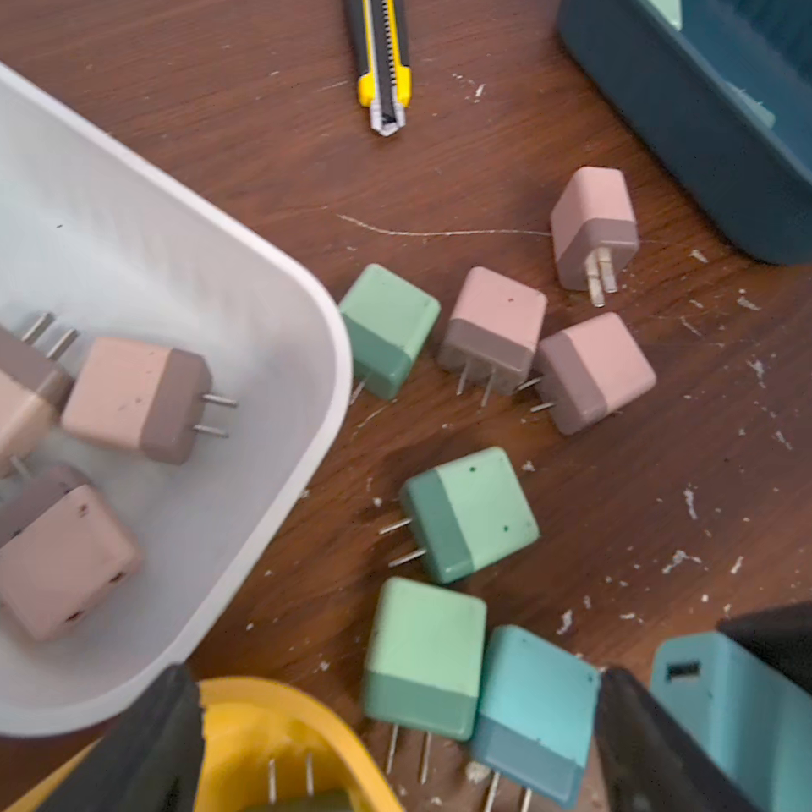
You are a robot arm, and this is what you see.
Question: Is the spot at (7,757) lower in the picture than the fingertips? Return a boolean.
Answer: true

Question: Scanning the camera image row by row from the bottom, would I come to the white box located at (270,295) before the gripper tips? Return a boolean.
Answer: false

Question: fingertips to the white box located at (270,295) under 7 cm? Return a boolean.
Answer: false

